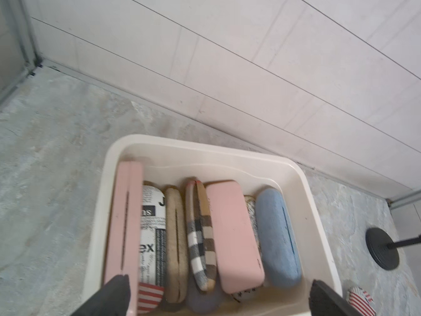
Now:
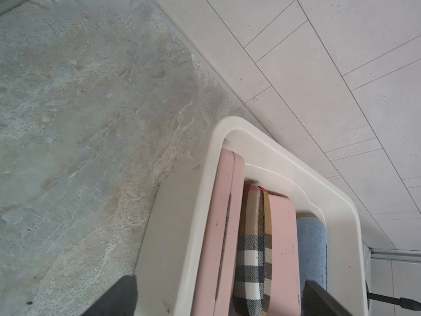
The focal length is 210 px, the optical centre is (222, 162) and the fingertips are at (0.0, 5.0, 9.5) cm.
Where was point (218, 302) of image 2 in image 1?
[124, 272]
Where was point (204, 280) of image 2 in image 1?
[109, 258]
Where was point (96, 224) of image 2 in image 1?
[74, 260]
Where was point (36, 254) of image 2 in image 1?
[29, 295]
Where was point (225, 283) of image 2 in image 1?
[130, 256]
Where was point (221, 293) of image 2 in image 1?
[126, 264]
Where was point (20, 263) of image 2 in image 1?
[19, 305]
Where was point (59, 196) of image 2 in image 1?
[40, 247]
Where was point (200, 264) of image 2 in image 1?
[106, 249]
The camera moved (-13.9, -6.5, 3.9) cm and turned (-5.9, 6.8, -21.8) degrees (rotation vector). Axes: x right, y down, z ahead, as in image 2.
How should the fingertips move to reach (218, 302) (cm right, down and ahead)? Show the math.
Same point in image 1: (124, 272)
Lens distortion: small
With the camera's turn undone = (124, 272) rotated by (5.9, -6.8, 21.8) degrees = (65, 204)
Parallax in x = 65 - 218 = -153 px
Pixels from centre = 65 - 222 = -157 px
Depth = (focal length * move right - pixels from centre * move ahead) / parallax = (210 * (-13.9) - (-157) * 3.9) / (-153) = (-2919 - (-612.3)) / (-153) = -2306.7 / (-153) = 15.1 cm
Right of the camera ≈ -0.3 cm
Down from the camera ≈ 9.4 cm
From the fingertips = (right, down, depth) - fingertips = (-0.3, 9.4, 15.1) - (0.0, 5.0, 9.5) = (-0.3, 4.4, 5.6) cm
Between the fingers? no
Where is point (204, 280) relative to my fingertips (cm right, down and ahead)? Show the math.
Same point in image 1: (109, 258)
Lens distortion: small
With the camera's turn undone = (109, 258) rotated by (5.9, -6.8, 21.8) degrees = (53, 185)
Parallax in x = 53 - 204 = -151 px
Pixels from centre = 53 - 222 = -169 px
Depth = (focal length * move right - pixels from centre * move ahead) / parallax = (210 * (-13.9) - (-169) * 3.9) / (-151) = (-2919 - (-659.1)) / (-151) = -2259.9 / (-151) = 15.0 cm
Right of the camera ≈ -1.2 cm
Down from the camera ≈ 7.8 cm
From the fingertips = (right, down, depth) - fingertips = (-1.2, 7.8, 15.0) - (0.0, 5.0, 9.5) = (-1.2, 2.8, 5.5) cm
Between the fingers? no
